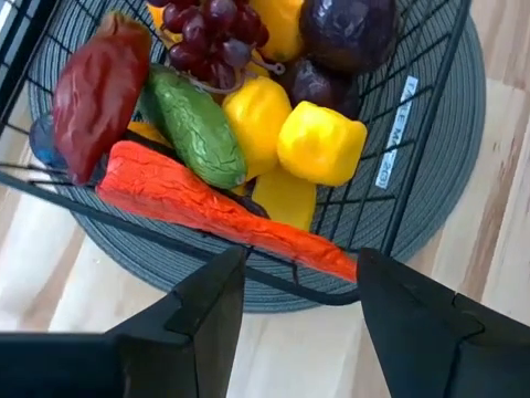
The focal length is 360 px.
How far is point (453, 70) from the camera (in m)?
0.30
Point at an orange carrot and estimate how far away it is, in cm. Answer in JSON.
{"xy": [151, 187], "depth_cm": 16.7}
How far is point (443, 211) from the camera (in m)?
0.28
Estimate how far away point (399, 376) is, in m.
0.08
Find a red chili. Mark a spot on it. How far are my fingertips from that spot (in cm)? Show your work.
Where the fingertips would meet: at (308, 264), depth ≈ 11.0 cm
Red chili: at (104, 72), depth ≈ 18.8 cm
Forward = object depth - fingertip depth = 18.8 - 11.0 = 7.8 cm
Right of the fingertips ≈ -10.1 cm
Down from the fingertips ≈ -8.8 cm
Straight-line distance = √(forward² + right² + down²) = √(7.8² + (-10.1)² + (-8.8)²) = 15.5 cm
